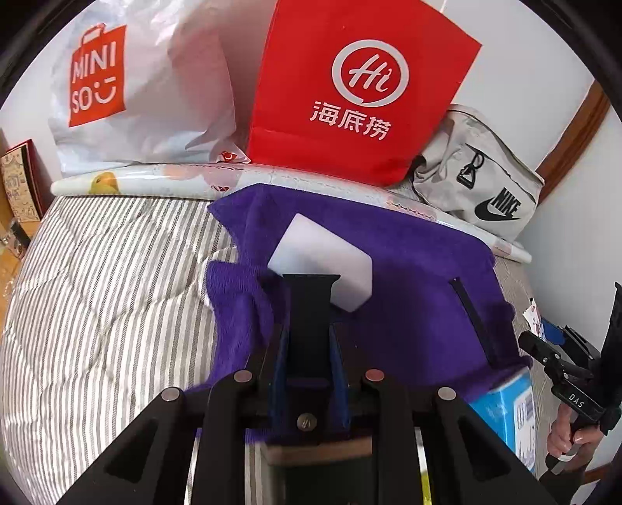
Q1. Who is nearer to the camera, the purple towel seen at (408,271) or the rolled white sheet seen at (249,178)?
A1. The rolled white sheet sits closer.

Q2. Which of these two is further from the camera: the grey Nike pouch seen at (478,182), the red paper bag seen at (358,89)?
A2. The grey Nike pouch is the farther one.

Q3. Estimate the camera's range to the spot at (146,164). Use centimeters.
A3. 19.1 cm.

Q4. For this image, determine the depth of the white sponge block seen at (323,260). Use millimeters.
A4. Looks like 182 mm.

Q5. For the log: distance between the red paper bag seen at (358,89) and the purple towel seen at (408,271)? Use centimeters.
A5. It's about 21.5 cm.

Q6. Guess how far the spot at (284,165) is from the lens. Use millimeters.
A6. Roughly 289 mm.

